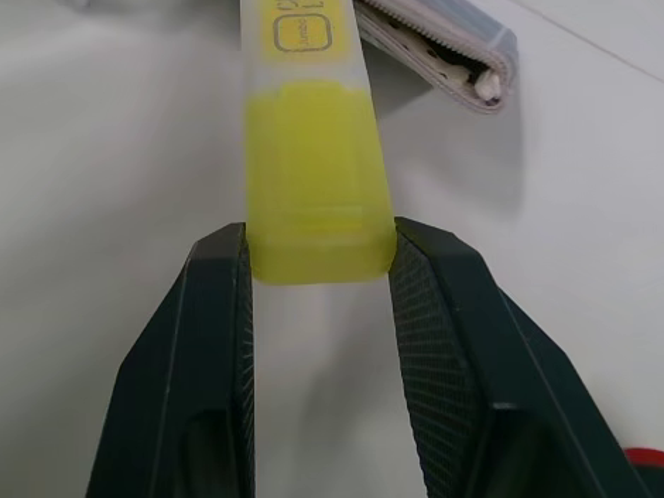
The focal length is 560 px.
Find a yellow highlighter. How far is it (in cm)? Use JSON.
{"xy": [319, 215], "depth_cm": 8.9}
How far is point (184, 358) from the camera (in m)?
0.064
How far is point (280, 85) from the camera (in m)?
0.103
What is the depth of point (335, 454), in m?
0.116
